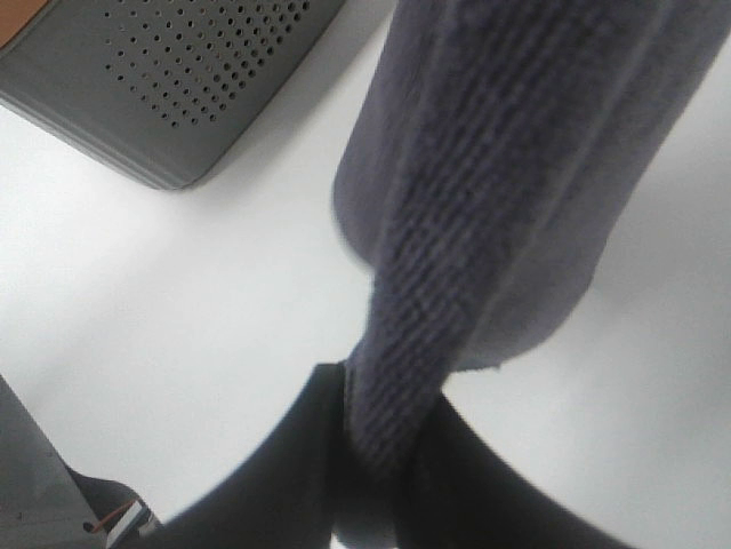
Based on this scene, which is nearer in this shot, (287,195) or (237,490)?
(237,490)

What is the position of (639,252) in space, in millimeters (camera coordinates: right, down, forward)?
(152, -1, 321)

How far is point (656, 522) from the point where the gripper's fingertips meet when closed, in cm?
23.1

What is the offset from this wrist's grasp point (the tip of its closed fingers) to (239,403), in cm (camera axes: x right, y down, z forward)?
(-8.1, 6.4, 24.7)

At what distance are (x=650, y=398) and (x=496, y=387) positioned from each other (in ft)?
0.253

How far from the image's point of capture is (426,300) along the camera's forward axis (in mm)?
85

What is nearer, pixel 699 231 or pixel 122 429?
pixel 699 231

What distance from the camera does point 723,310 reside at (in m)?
0.299

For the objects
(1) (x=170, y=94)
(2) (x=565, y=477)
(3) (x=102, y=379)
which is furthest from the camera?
(3) (x=102, y=379)

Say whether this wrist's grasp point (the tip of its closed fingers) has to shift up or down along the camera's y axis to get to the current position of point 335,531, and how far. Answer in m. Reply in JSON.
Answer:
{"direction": "down", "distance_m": 0.019}

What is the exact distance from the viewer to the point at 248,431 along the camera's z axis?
0.358 m

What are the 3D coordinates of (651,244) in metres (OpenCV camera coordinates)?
(0.159, -0.006, 0.321)

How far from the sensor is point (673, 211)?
1.061ft

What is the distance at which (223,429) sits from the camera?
36.4 cm

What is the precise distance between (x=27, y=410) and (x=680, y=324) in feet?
1.414

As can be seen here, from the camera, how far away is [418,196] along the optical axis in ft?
0.268

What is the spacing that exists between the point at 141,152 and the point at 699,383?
0.356 meters

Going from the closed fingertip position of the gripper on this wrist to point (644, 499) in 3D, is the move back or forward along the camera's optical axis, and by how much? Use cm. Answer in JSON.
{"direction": "forward", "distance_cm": 16.1}

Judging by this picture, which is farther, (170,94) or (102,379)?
(102,379)

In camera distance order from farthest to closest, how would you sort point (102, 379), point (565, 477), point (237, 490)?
point (102, 379) > point (565, 477) > point (237, 490)

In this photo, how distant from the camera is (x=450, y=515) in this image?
0.219 feet

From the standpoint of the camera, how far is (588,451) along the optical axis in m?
0.296

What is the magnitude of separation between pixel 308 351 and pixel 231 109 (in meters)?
0.184

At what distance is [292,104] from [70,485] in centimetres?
30.7

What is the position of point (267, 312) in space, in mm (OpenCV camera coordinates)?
(-66, 39, 383)

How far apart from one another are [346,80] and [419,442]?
0.377 m

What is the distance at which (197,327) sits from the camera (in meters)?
0.396
